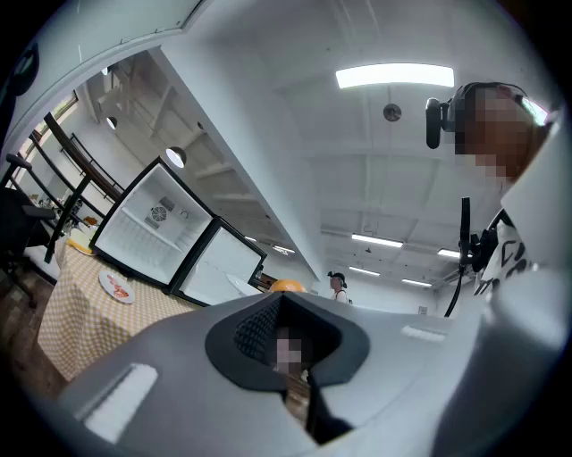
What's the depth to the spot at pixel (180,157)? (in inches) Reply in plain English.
Seen from the camera, the spot at pixel (180,157) lies at a depth of 81.9 in.
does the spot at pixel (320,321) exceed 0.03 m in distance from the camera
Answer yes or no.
yes
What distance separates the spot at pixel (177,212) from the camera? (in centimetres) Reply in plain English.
The spot at pixel (177,212) has a depth from the camera of 65.8 cm.
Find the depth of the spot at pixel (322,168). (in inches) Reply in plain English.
The range from the camera to the spot at pixel (322,168) is 117.1 in.
